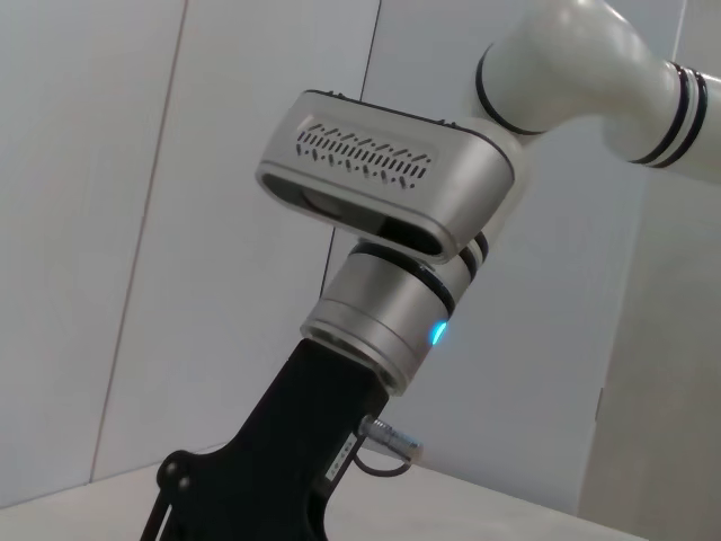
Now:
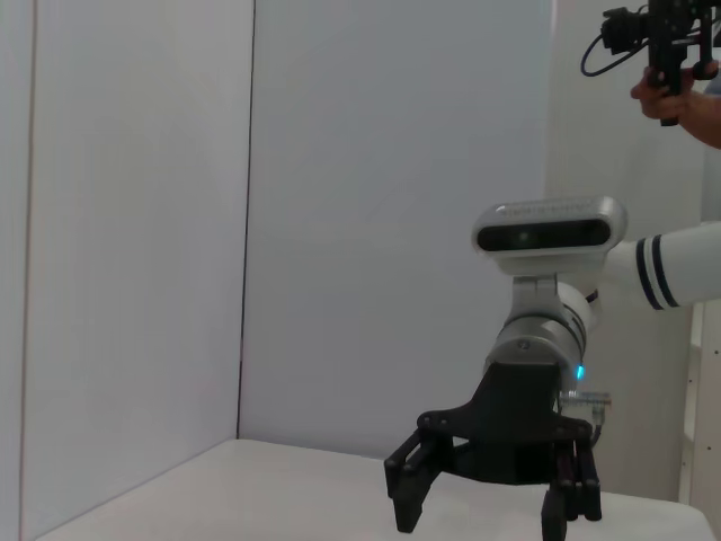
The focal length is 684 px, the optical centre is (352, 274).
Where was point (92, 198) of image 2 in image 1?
[209, 167]
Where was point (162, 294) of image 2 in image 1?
[252, 271]
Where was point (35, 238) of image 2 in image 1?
[155, 193]
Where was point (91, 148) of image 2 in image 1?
[216, 119]
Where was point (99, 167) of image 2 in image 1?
[219, 139]
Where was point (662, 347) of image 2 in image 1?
out of view
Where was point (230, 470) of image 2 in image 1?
hidden
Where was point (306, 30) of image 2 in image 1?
[425, 41]
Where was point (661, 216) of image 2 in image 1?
out of view
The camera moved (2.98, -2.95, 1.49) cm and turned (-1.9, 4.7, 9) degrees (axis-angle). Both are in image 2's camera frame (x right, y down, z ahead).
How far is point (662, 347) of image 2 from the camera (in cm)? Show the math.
In image 1: out of view, so can't triangulate
Depth ~ 153.5 cm
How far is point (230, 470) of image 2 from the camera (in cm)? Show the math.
In image 1: hidden, so can't triangulate
Depth ~ 83.0 cm
